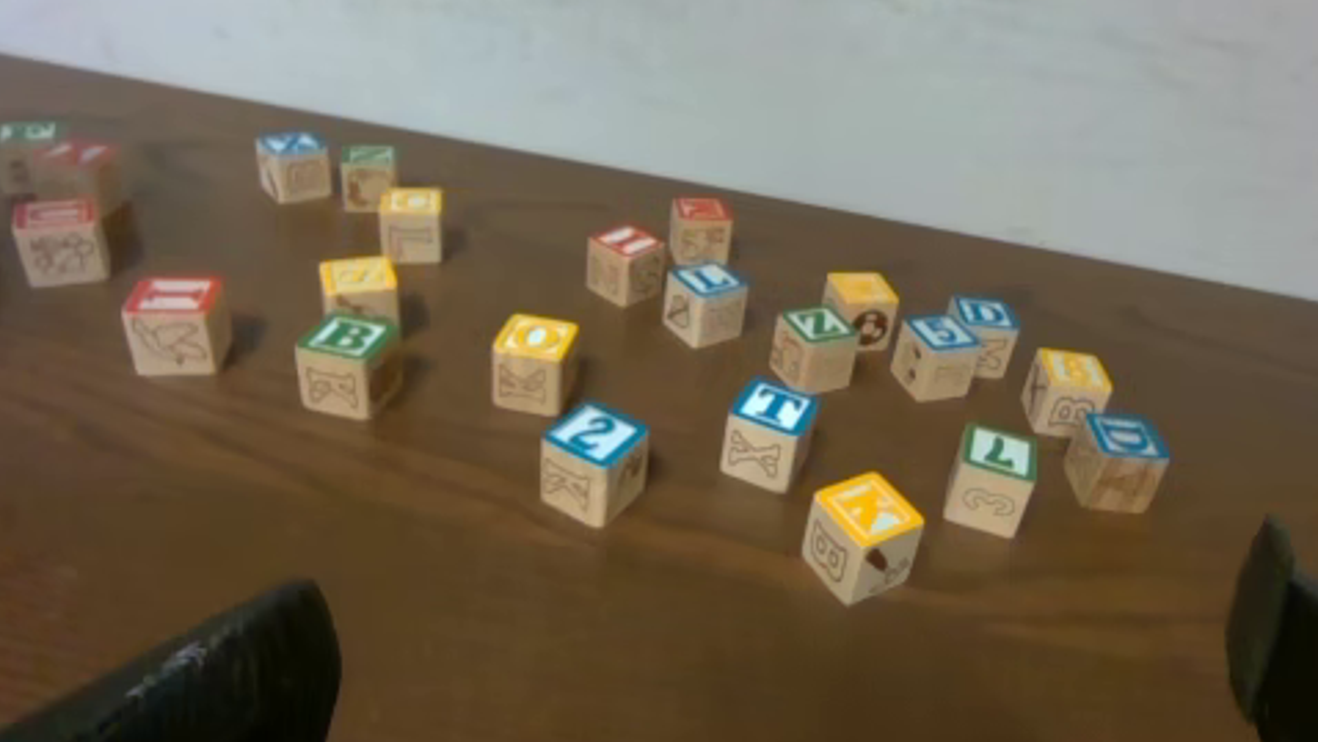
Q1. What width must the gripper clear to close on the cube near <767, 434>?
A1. approx. 3.2 cm

